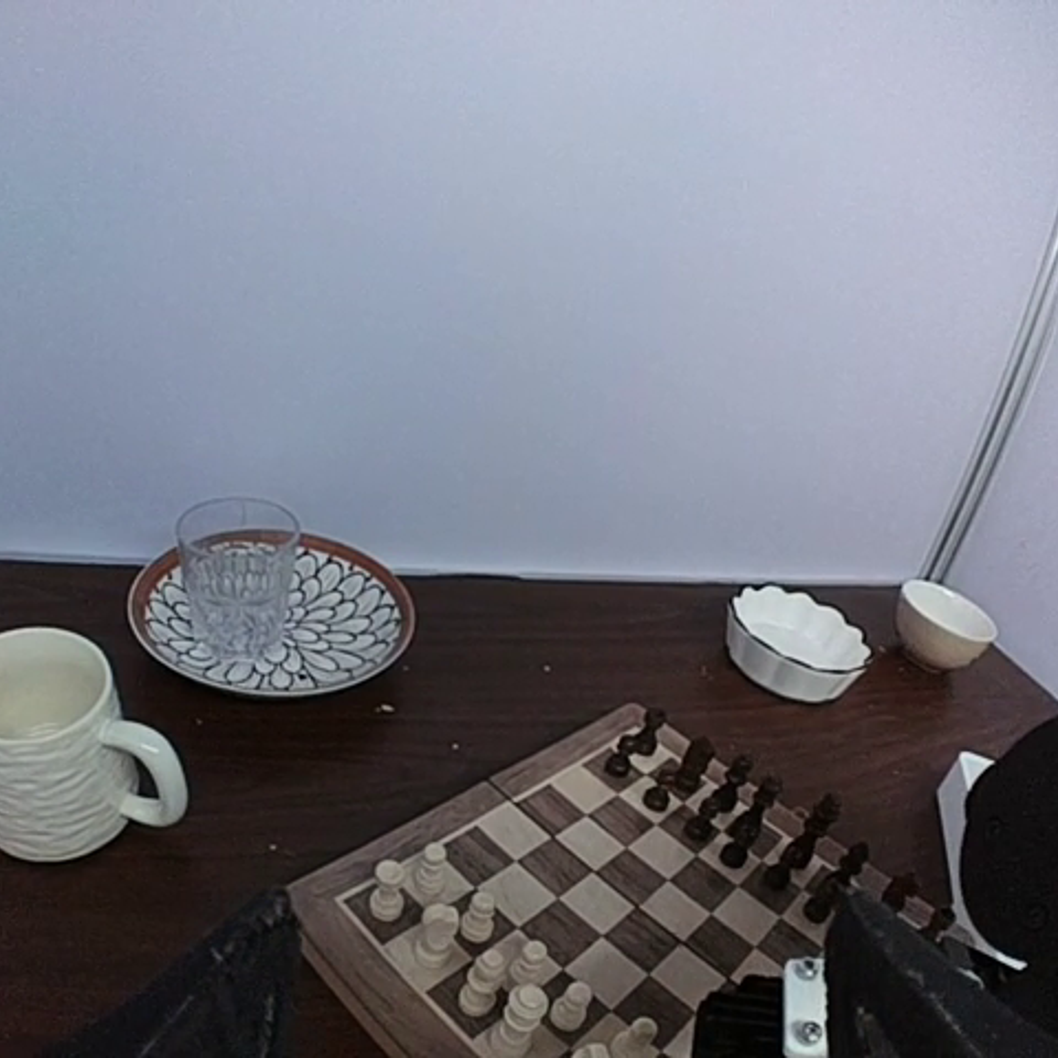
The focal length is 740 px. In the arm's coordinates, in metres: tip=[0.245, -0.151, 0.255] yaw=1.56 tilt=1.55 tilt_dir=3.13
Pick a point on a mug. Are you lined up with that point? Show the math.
Mug: at (45, 743)
Spot straight below the gripper: below the picture
Error right in the picture ≈ -0.206 m
Error up in the picture ≈ 0.149 m
Picture right, in the arm's axes = (cos(yaw), sin(yaw)) = (cos(1.56), sin(1.56)) = (0.011, 1.000)
Picture up, in the arm's axes = (-sin(yaw), cos(yaw)) = (-1.000, 0.011)
Move = error right · picture right + error up · picture up = -0.206 · (0.011, 1.000) + 0.149 · (-1.000, 0.011) = (-0.151, -0.204) m
Target = tip + move = (0.245, -0.151) + (-0.151, -0.204) = (0.094, -0.355) m
Length of the move = √((-0.151)² + (-0.204)²) = 0.254 m
Lined up (within 0.02 m)? 0.254 ≥ 0.02, so no
